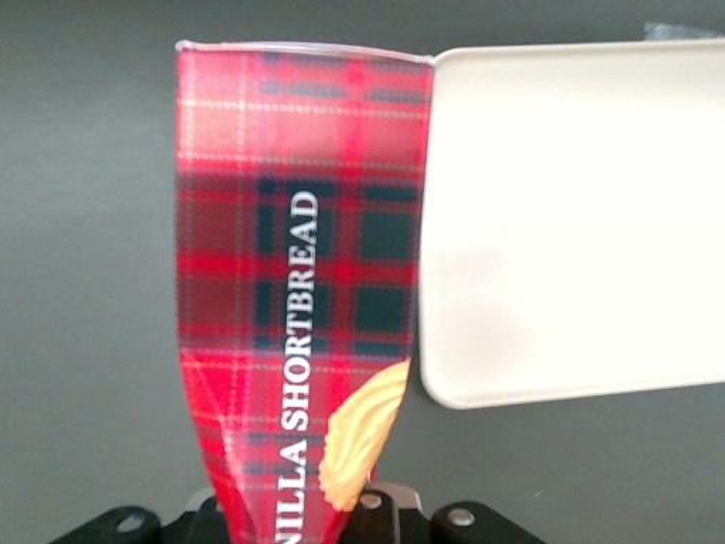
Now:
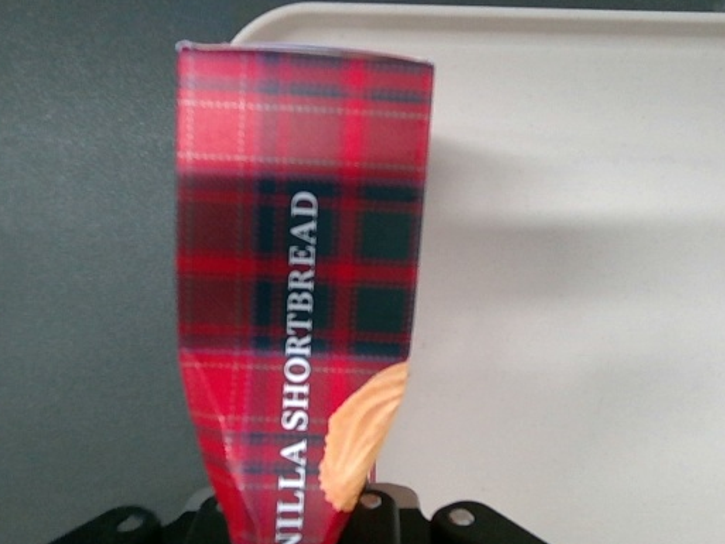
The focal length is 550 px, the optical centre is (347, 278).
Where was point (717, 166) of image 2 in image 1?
[654, 111]
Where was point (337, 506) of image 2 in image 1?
moved
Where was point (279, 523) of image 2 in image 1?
moved
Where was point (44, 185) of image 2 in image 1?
hidden
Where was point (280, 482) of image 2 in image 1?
moved
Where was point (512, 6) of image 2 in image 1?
[548, 37]
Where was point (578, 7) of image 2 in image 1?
[580, 36]
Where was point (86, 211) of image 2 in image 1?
hidden
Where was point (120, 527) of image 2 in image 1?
on the gripper
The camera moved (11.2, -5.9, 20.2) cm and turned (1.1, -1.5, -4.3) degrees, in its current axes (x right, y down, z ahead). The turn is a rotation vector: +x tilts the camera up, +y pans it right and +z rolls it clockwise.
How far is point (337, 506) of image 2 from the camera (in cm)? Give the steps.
Same point in image 1: it moved, so can't triangulate
Depth by eye ≈ 9.9 cm
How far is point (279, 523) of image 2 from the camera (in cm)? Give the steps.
Same point in image 1: it moved, so can't triangulate
Depth by eye ≈ 9.8 cm
